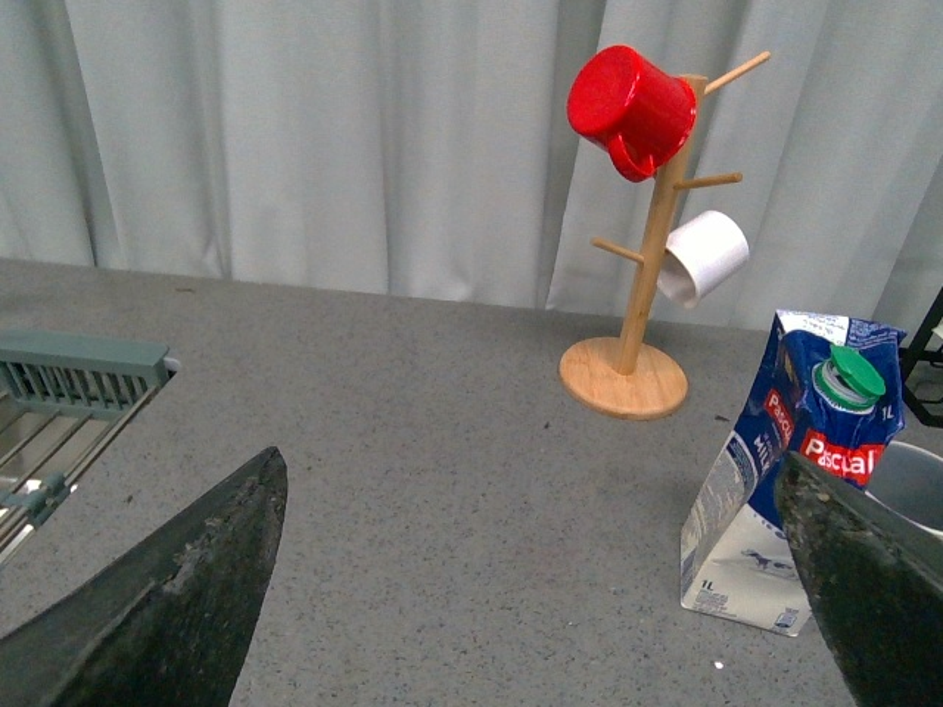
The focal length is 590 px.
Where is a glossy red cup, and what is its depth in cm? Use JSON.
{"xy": [634, 109], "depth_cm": 39.8}
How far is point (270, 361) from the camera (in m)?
0.605
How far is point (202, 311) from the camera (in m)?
0.682
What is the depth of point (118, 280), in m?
0.733
